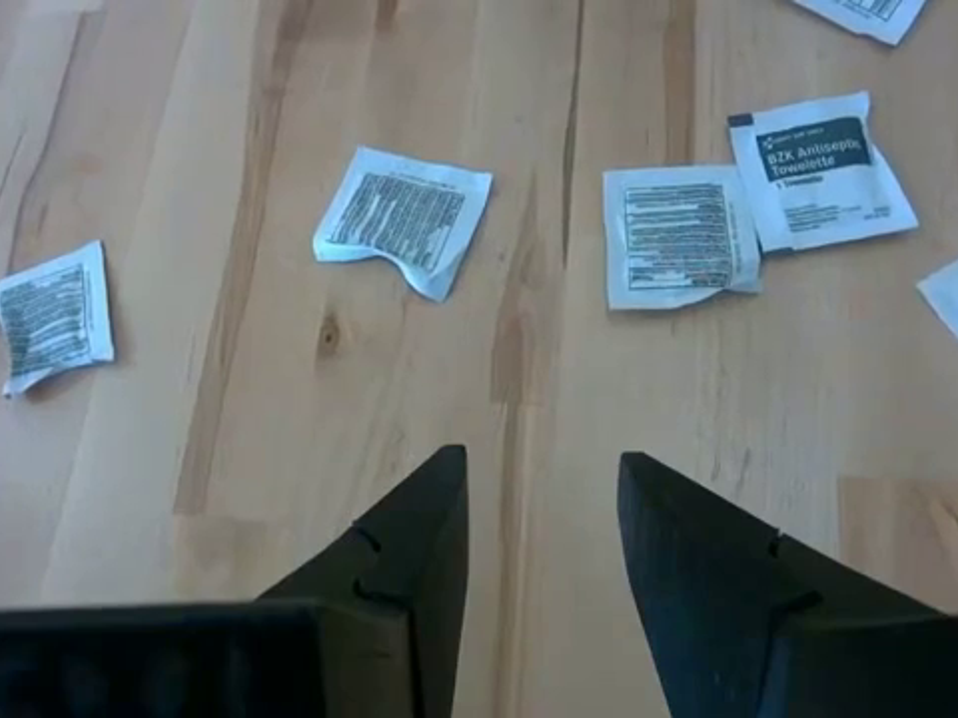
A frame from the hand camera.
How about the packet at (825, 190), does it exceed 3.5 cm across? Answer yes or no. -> yes
